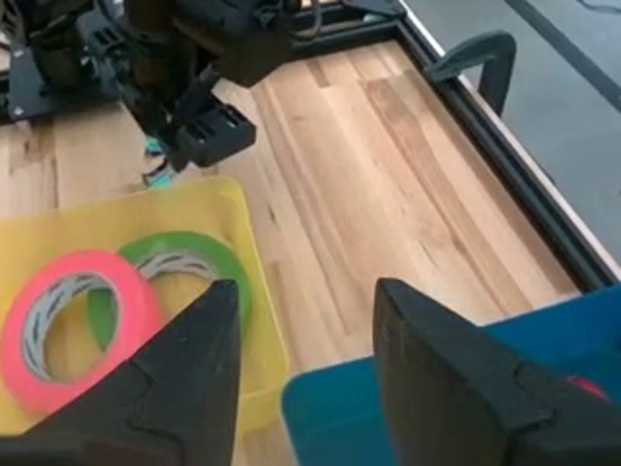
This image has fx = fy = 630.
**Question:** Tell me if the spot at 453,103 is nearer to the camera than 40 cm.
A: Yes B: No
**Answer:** B

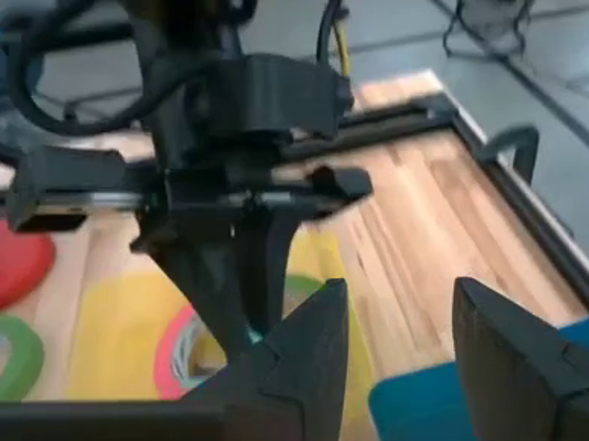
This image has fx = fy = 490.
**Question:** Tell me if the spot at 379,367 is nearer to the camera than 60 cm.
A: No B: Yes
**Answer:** B

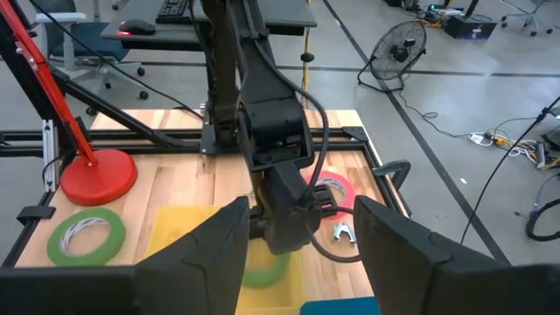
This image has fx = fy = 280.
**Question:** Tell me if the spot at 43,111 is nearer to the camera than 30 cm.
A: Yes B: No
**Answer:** B

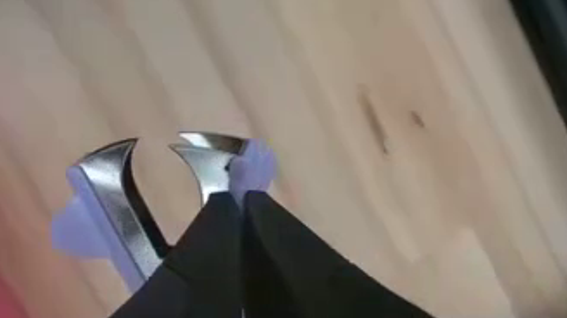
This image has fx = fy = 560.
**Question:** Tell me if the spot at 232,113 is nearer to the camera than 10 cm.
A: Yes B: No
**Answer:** B

